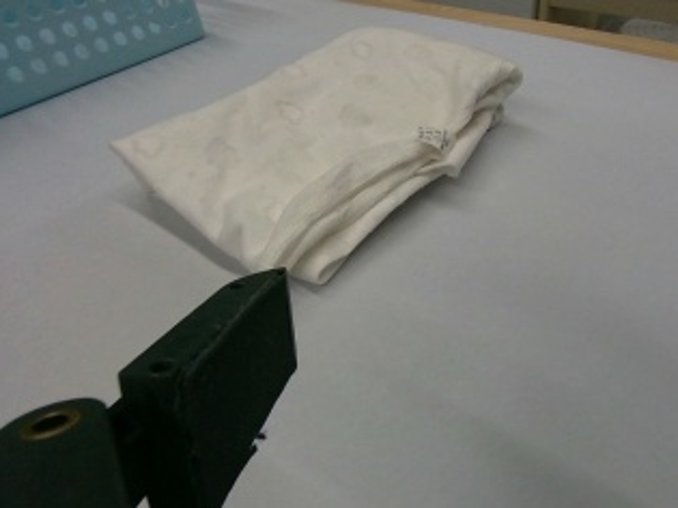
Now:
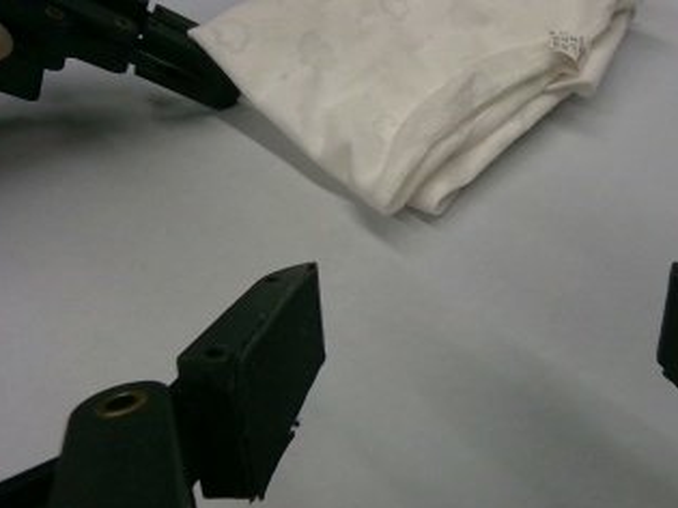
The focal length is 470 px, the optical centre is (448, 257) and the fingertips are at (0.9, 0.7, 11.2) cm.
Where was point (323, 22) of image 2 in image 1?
[229, 130]
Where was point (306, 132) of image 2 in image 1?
[207, 219]
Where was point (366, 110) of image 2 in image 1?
[260, 198]
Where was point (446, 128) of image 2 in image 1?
[325, 207]
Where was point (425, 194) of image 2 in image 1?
[307, 266]
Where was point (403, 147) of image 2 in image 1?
[285, 225]
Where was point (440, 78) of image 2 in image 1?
[324, 168]
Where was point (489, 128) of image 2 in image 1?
[366, 205]
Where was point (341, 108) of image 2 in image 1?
[238, 198]
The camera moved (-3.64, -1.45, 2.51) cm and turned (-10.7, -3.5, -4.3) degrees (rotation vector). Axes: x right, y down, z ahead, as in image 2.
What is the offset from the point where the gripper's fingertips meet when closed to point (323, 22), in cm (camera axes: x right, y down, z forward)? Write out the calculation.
In image 1: (229, 130)
Lens distortion: small
With the camera's turn undone = (229, 130) rotated by (10.7, 3.5, 4.3) degrees = (262, 18)
Disparity in x = 262 - 323 = -61 px
Pixels from centre = 262 - 448 = -186 px
Depth = (focal length · move right - pixels from centre · move ahead) / disparity = (470 · (-3.64) - (-186) · 2.51) / (-61) = (-1710.8 - (-466.86)) / (-61) = -1243.94 / (-61) = 20.4 cm
Right of the camera ≈ -5.5 cm
Down from the camera ≈ -10.4 cm
Offset = (right, down, depth) - fingertips = (-5.5, -10.4, 20.4) - (0.9, 0.7, 11.2) = (-6.4, -11.1, 9.2) cm
Between the fingers? no
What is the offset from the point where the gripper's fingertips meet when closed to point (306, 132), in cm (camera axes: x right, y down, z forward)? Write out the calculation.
In image 1: (207, 219)
Lens distortion: small
With the camera's turn undone = (207, 219) rotated by (10.7, 3.5, 4.3) degrees = (241, 113)
Disparity in x = 241 - 306 = -65 px
Pixels from centre = 241 - 448 = -207 px
Depth = (focal length · move right - pixels from centre · move ahead) / disparity = (470 · (-3.64) - (-207) · 2.51) / (-65) = (-1710.8 - (-519.57)) / (-65) = -1191.23 / (-65) = 18.3 cm
Right of the camera = (x - centre x) · depth / focal length = (306 - 448) · 18.3 / 470 = -5.5 cm
Down from the camera = (y - centre y) · depth / focal length = (132 - 257) · 18.3 / 470 = -4.9 cm
Offset = (right, down, depth) - fingertips = (-5.5, -4.9, 18.3) - (0.9, 0.7, 11.2) = (-6.4, -5.6, 7.1) cm
Between the fingers? no
